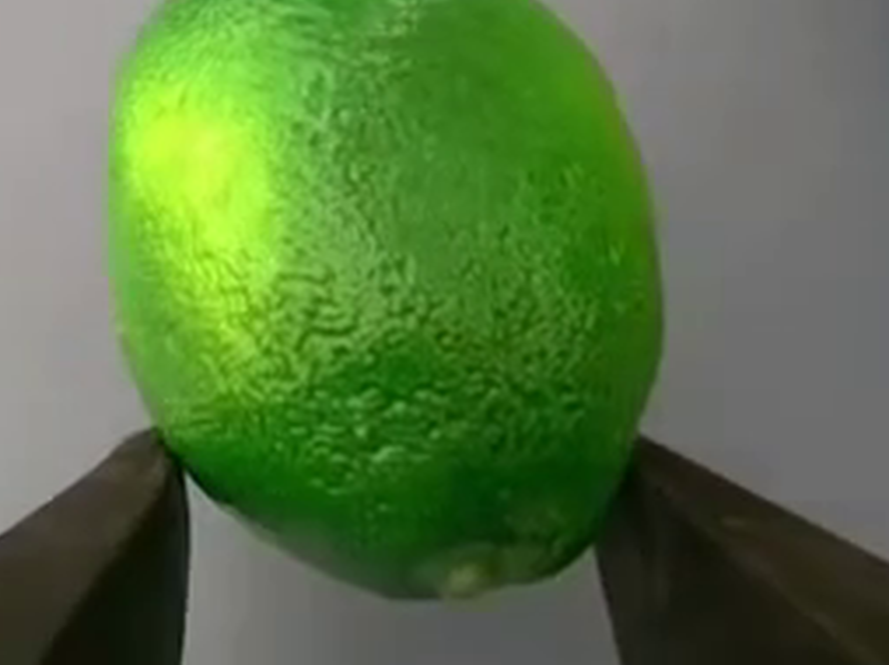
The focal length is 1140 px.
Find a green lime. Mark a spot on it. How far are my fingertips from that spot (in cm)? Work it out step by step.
Where the fingertips would meet: at (391, 500), depth ≈ 11.0 cm
Green lime: at (383, 232), depth ≈ 8.1 cm
Forward = object depth − fingertip depth = 8.1 − 11.0 = -2.9 cm
Right of the fingertips ≈ -0.3 cm
Down from the fingertips ≈ -2.4 cm
Straight-line distance = √(forward² + right² + down²) = √((-2.9)² + (-0.3)² + (-2.4)²) = 3.8 cm
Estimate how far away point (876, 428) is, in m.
0.135
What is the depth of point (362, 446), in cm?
8.2
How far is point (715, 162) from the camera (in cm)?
15.5
